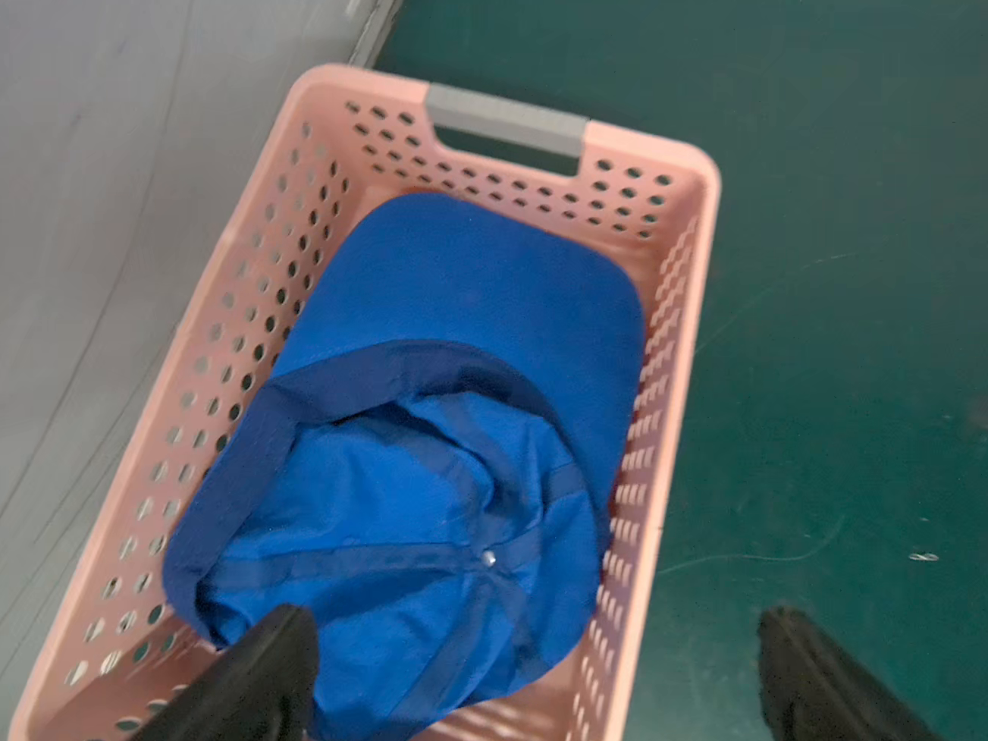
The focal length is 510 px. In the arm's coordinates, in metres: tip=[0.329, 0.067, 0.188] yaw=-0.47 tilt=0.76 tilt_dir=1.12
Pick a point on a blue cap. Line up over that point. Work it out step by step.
Blue cap: at (430, 459)
Spot straight below the gripper: (541, 562)
Gap right in the image ≈ -0.055 m
Gap up in the image ≈ 0.045 m
Image right, in the arm's axes = (cos(yaw), sin(yaw)) = (cos(-0.47), sin(-0.47)) = (0.892, -0.453)
Image up, in the arm's axes = (-sin(yaw), cos(yaw)) = (0.453, 0.892)
Move = gap right × image right + gap up × image up = -0.055 × (0.892, -0.453) + 0.045 × (0.453, 0.892) = (-0.029, 0.065) m
Target = tip + move = (0.329, 0.067) + (-0.029, 0.065) = (0.300, 0.132) m
Distance to move = √((-0.029)² + 0.065²) = 0.071 m
Lined up to begin with (within 0.02 m)? 0.071 ≥ 0.02, so no
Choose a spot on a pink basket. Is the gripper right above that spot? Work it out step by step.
Pink basket: at (682, 302)
Spot straight below the gripper: (541, 562)
Gap right in the image ≈ 0.062 m
Gap up in the image ≈ 0.102 m
Image right, in the arm's axes = (cos(yaw), sin(yaw)) = (cos(-0.47), sin(-0.47)) = (0.892, -0.453)
Image up, in the arm's axes = (-sin(yaw), cos(yaw)) = (0.453, 0.892)
Move = gap right × image right + gap up × image up = 0.062 × (0.892, -0.453) + 0.102 × (0.453, 0.892) = (0.102, 0.063) m
Target = tip + move = (0.329, 0.067) + (0.102, 0.063) = (0.431, 0.130) m
Distance to move = √(0.102² + 0.063²) = 0.120 m
Lined up (within 0.02 m)? 0.120 ≥ 0.02, so no
